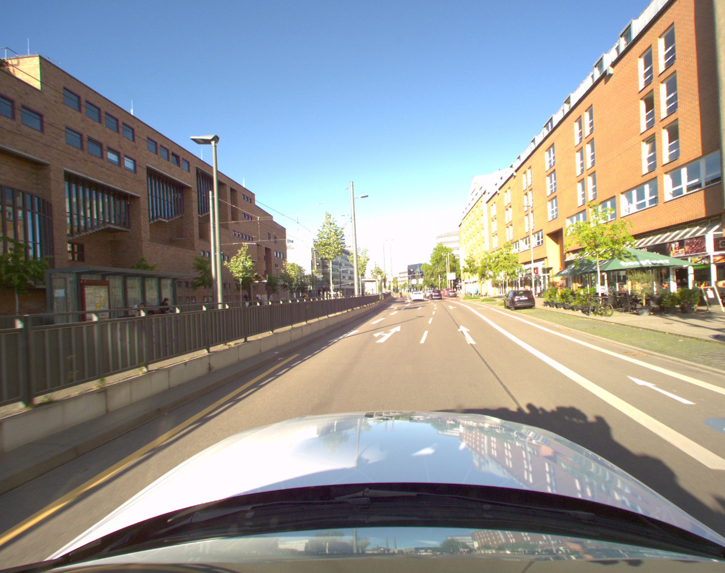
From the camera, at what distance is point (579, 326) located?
12.7m

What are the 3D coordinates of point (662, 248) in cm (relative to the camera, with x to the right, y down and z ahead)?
(1830, -227, 1769)

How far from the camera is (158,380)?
16.3ft

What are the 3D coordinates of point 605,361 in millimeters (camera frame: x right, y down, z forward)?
(5574, 1692, 6689)

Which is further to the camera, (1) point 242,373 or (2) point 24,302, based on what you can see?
(2) point 24,302

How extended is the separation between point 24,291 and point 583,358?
31.3 m

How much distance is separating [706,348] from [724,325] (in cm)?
421

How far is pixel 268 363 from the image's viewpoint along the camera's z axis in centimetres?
740

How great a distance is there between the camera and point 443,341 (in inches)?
400

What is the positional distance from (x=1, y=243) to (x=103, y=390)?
27.0 metres

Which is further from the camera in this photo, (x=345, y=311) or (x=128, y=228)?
(x=128, y=228)

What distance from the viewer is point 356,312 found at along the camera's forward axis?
2069 centimetres

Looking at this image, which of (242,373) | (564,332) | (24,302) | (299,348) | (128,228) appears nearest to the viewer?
(242,373)

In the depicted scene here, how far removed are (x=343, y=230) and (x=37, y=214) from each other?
23.9 m

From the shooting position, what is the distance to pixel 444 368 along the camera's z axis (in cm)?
657

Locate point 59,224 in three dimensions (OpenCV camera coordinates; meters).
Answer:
(-24.73, -4.99, 27.90)

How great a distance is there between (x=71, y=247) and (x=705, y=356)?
146 ft

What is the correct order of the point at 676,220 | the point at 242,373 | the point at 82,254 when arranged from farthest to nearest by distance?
the point at 82,254
the point at 676,220
the point at 242,373

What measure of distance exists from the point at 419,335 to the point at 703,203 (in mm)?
17850

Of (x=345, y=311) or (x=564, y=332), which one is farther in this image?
(x=345, y=311)

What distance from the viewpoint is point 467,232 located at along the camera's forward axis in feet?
254

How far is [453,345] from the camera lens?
9.36 meters

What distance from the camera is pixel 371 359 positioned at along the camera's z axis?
7681mm
